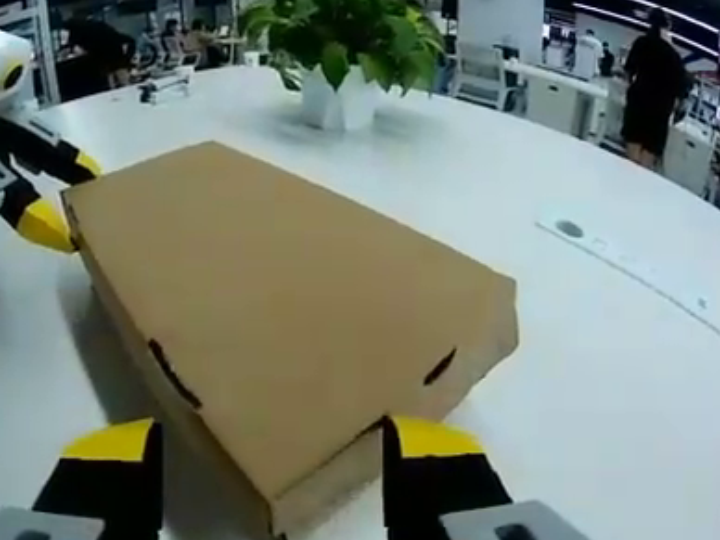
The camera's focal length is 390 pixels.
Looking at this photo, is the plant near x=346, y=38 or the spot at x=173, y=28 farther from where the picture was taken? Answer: The spot at x=173, y=28, I'd say.
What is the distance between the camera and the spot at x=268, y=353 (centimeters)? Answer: 13.3 cm from the camera.
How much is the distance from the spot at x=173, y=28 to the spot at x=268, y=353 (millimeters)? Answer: roughly 6494 mm
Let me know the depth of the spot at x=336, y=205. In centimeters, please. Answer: The spot at x=336, y=205 sits about 22.8 cm away.
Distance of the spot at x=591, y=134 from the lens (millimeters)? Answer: 2693 mm.
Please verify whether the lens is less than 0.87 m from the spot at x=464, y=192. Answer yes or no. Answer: Yes.
